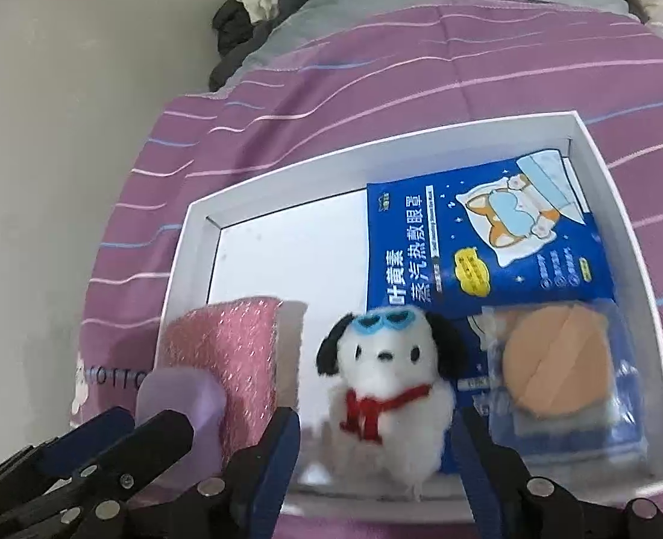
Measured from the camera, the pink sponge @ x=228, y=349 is 18.8 cm away.
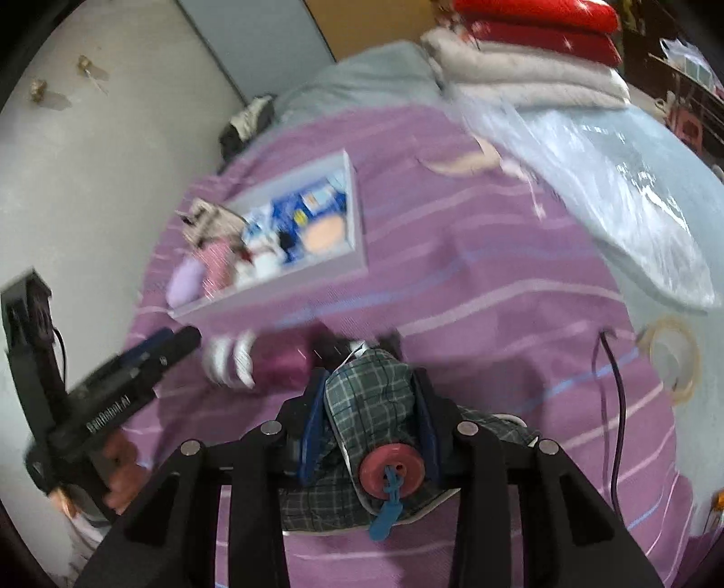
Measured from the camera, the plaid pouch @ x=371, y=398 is 10.9 cm away.
